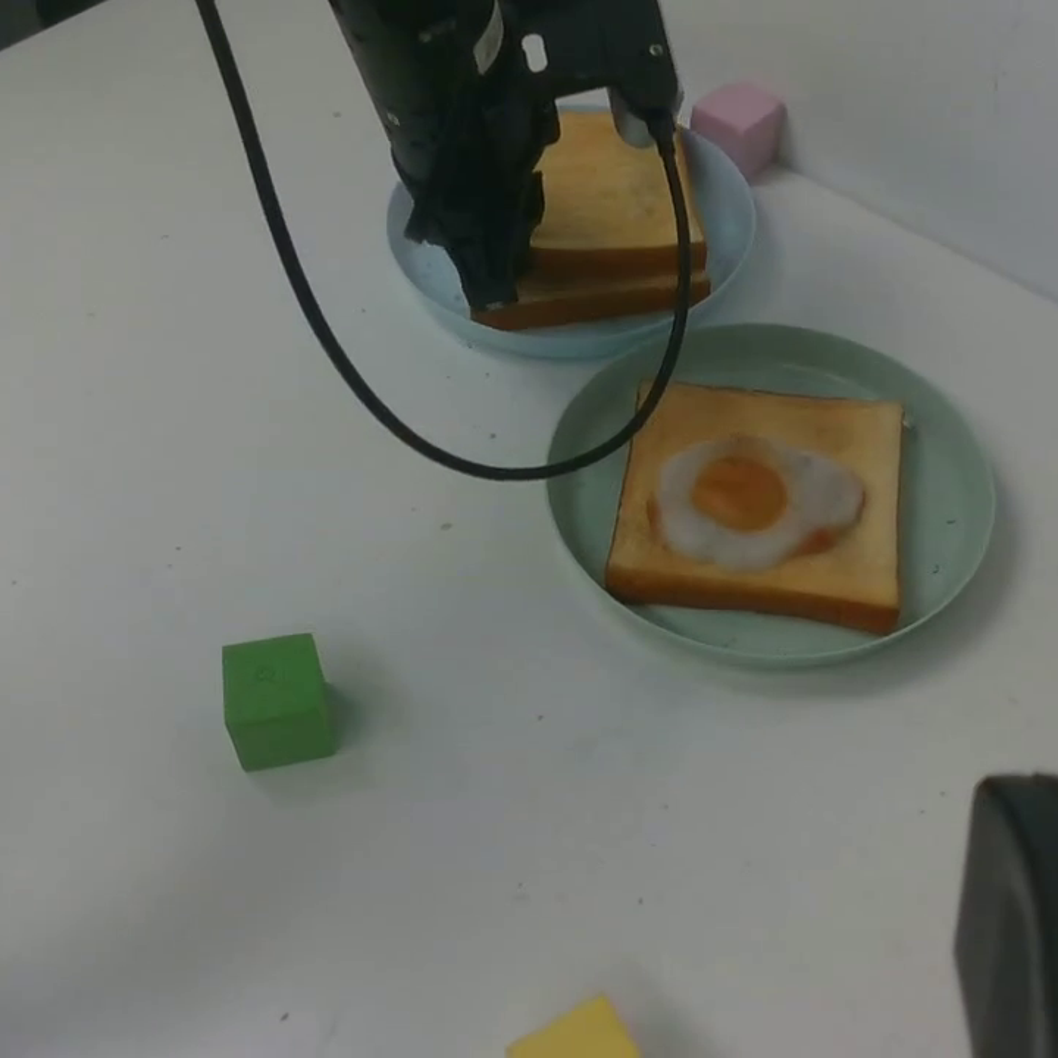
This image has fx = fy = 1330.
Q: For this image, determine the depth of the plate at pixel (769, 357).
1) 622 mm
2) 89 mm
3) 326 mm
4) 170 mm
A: 1)
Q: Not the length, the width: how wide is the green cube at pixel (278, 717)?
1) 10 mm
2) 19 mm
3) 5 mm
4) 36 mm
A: 4)
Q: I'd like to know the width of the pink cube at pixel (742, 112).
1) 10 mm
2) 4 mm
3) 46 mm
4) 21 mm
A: 3)
